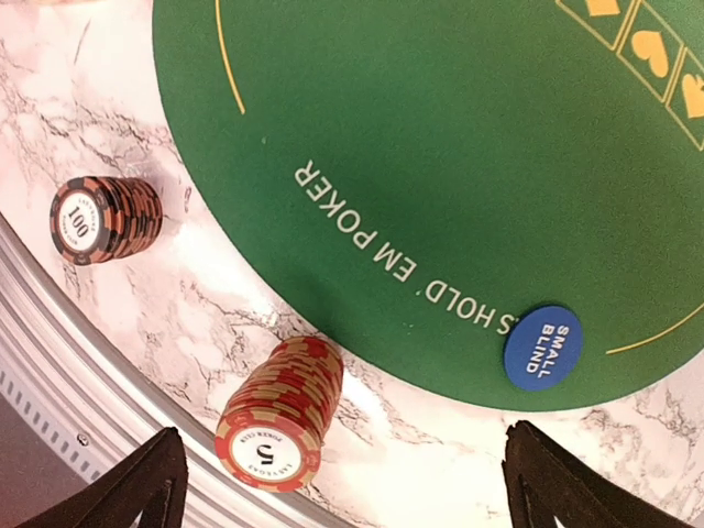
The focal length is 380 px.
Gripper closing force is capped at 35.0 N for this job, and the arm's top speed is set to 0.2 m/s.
What's the 3D distance the green mat at pixel (440, 132) to the spot at pixel (440, 462)?
approximately 18.1 cm
Need depth of the spot at pixel (440, 462) from the camera.
approximately 19.8 cm
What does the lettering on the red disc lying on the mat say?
The disc is blue; it says "SMALL BLIND".
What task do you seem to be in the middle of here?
I seem to be handling or arranging poker pieces around a Texas Hold'em mat.
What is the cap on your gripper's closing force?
My gripper's closing force is capped at 35.0 N.
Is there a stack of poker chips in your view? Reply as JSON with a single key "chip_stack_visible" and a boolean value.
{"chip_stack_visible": true}
